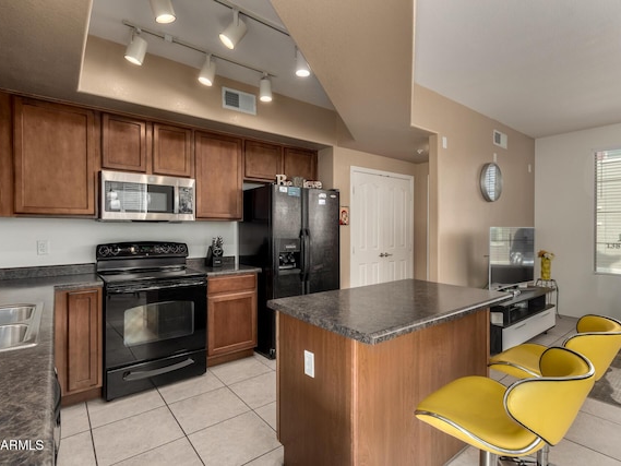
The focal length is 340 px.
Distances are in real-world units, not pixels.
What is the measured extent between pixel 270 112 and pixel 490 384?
3.12 metres

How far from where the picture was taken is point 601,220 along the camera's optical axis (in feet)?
16.0

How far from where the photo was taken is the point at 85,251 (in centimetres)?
308

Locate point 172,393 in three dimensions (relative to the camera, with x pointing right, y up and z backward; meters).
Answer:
(-1.13, -1.31, -2.80)

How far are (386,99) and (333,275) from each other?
195 centimetres

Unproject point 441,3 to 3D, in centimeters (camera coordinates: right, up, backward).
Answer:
(87, 153, -225)

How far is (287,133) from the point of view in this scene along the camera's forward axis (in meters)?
3.72

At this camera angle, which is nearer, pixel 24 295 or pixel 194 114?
pixel 24 295

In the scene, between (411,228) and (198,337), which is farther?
(411,228)

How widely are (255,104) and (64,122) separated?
1654mm

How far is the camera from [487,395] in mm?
1421

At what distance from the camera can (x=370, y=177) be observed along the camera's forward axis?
4660 mm

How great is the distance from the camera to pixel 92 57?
2.61 metres

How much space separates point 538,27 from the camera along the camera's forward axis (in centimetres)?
250

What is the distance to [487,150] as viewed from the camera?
444 centimetres

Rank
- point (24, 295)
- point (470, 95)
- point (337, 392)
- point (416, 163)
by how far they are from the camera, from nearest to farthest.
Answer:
point (337, 392) < point (24, 295) < point (470, 95) < point (416, 163)

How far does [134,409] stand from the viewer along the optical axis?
2.56 meters

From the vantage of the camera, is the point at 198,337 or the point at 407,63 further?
the point at 198,337

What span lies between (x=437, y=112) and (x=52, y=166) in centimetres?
363

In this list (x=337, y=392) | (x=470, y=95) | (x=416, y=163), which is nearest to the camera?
(x=337, y=392)

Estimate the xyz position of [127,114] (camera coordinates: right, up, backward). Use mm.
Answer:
(-1598, 1039, -2989)

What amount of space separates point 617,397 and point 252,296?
322 centimetres

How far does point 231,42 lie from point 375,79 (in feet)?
3.83
